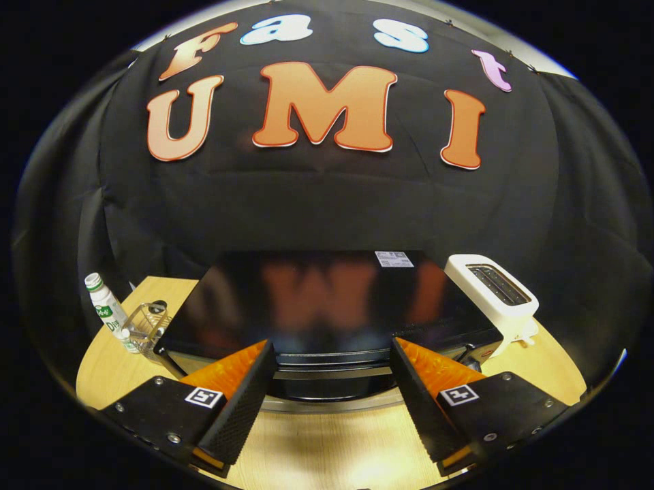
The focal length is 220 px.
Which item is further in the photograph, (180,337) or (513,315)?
(513,315)

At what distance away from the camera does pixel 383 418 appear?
0.213 meters

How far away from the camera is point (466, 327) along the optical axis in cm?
16.5

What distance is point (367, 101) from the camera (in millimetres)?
438

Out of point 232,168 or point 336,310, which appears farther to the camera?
point 232,168

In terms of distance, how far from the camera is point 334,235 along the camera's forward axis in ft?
1.993

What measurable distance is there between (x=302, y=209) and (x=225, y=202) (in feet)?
0.715

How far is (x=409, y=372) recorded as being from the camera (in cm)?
9.3

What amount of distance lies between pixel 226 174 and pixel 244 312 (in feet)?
1.591

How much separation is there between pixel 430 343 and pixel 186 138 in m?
0.719

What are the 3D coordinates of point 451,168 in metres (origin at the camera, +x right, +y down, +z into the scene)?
(0.352, -0.255, 0.532)

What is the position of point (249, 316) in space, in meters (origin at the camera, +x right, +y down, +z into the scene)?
(-0.068, 0.071, 0.179)

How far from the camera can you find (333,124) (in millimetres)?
468

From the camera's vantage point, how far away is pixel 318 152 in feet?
1.660

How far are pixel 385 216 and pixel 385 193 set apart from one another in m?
0.071

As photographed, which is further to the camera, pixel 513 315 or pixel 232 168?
pixel 232 168

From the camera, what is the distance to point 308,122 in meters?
0.462

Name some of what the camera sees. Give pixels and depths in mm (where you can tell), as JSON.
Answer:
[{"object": "clear glass container", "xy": [148, 325]}, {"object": "wooden table", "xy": [324, 442]}, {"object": "white slot toaster", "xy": [495, 293], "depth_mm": 275}, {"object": "black toaster oven", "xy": [324, 303], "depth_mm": 203}, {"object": "green cap", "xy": [95, 284]}]
